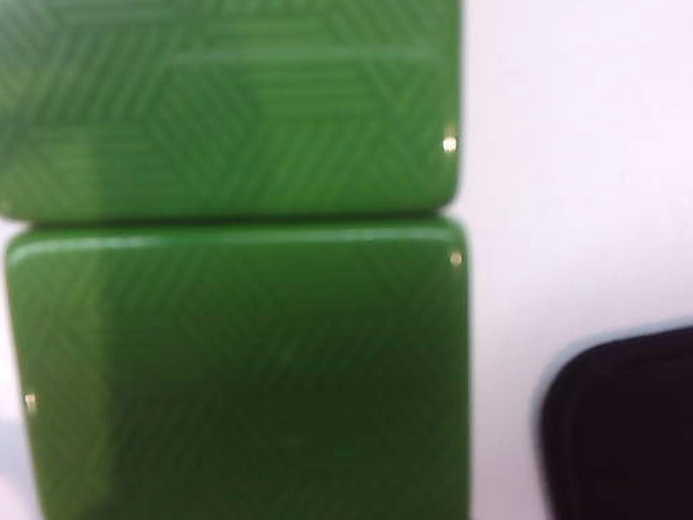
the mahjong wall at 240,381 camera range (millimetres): 58
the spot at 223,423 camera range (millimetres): 59
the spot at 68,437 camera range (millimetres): 60
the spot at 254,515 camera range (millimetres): 60
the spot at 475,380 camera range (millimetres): 104
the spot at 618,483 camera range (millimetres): 101
